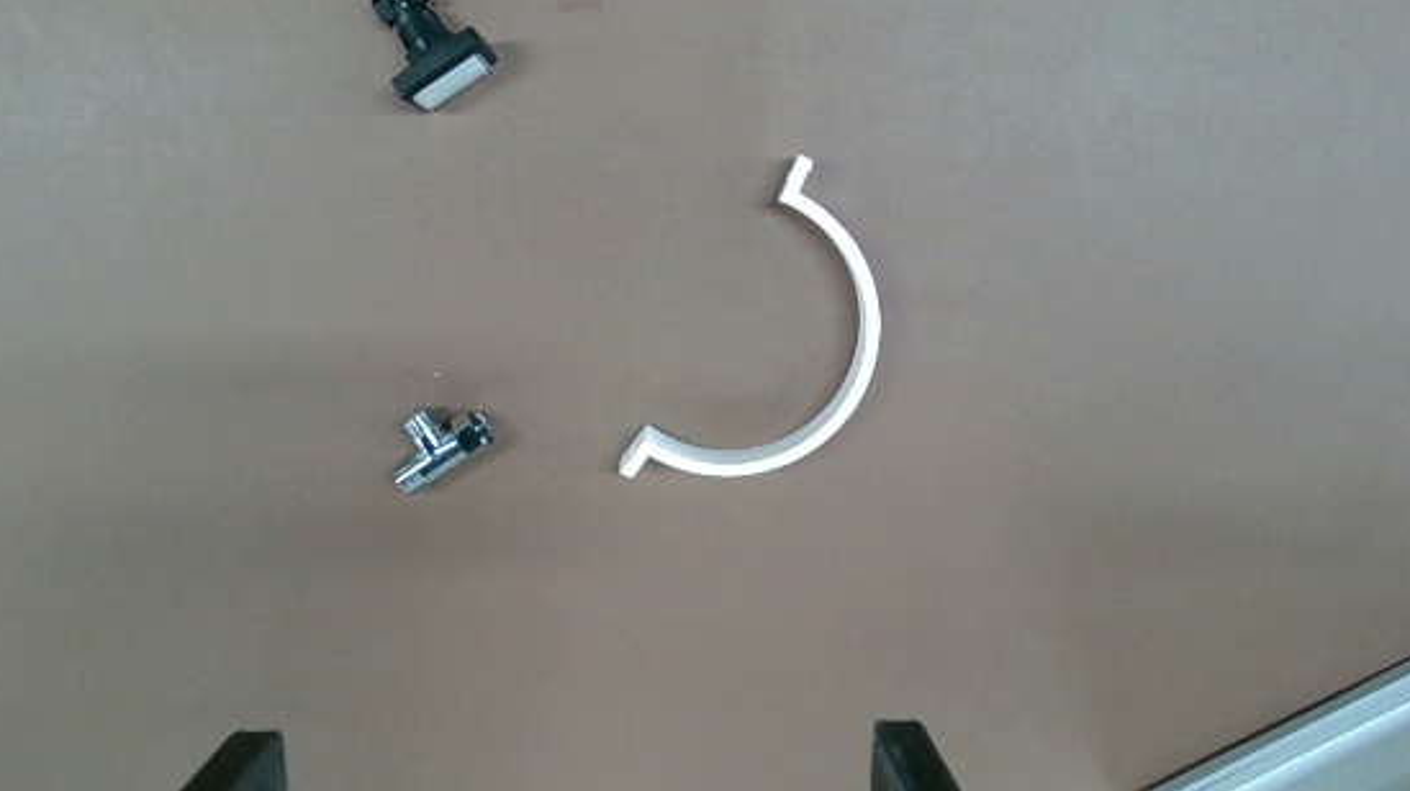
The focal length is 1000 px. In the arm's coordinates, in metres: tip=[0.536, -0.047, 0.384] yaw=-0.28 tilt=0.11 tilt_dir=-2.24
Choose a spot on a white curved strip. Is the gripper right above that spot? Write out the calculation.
White curved strip: pixel (653, 445)
Where the gripper would land: (657, 352)
Gap right in the picture: about -0.003 m
Gap up in the picture: about -0.048 m
Picture right, in the arm's axes = (cos(yaw), sin(yaw)) = (cos(-0.28), sin(-0.28)) = (0.961, -0.276)
Picture up, in the arm's axes = (-sin(yaw), cos(yaw)) = (0.276, 0.961)
Move = gap right * picture right + gap up * picture up = -0.003 * (0.961, -0.276) + (-0.048) * (0.276, 0.961) = (-0.016, -0.045) m
New position = tip + move = (0.536, -0.047) + (-0.016, -0.045) = (0.520, -0.092) m
Length of the move = sqrt((-0.016)^2 + (-0.045)^2) = 0.048 m
Lined up (within 0.02 m)? 0.048 >= 0.02, so no
